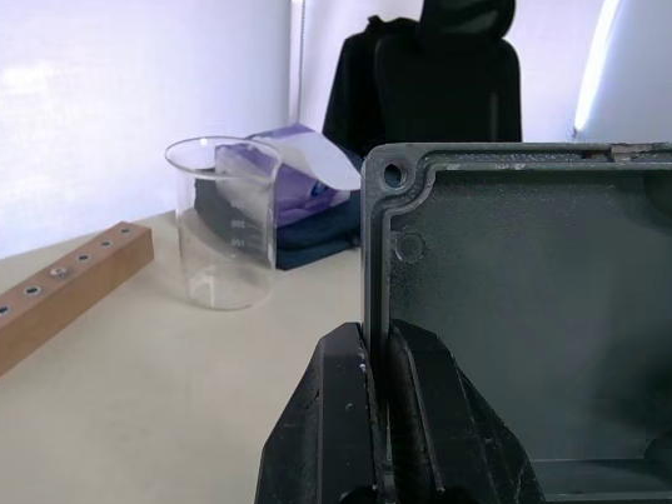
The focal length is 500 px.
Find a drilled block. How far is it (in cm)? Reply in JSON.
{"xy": [38, 303], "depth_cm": 36.6}
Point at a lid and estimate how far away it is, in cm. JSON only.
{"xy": [551, 313], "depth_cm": 10.7}
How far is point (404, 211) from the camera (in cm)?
8.9
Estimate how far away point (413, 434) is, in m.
0.066
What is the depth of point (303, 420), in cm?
6.8
